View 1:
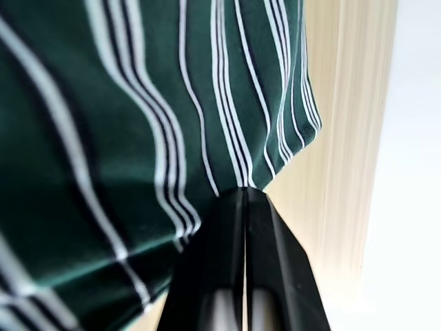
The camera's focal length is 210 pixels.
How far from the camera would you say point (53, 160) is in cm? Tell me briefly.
Around 6.7 centimeters.
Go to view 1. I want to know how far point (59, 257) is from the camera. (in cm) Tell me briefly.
Estimated at 7.1 centimeters.
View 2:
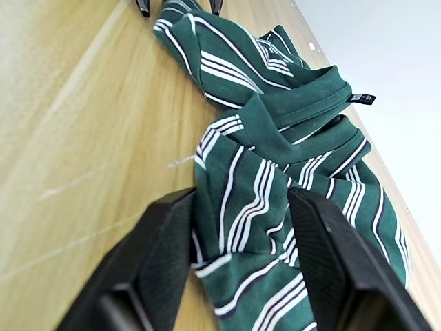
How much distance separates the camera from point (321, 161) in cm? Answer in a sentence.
I'd say 18.7 centimeters.
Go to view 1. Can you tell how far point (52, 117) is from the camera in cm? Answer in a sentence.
I'd estimate 6.5 centimeters.
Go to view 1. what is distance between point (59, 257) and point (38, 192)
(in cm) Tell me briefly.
Approximately 2.3 centimeters.
